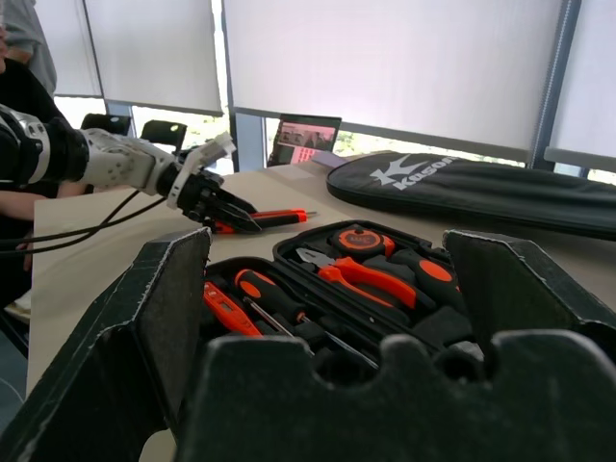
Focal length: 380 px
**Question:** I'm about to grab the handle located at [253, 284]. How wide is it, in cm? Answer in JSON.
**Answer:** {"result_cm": 2.1}

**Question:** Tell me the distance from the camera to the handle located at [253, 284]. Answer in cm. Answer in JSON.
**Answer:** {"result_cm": 32.7}

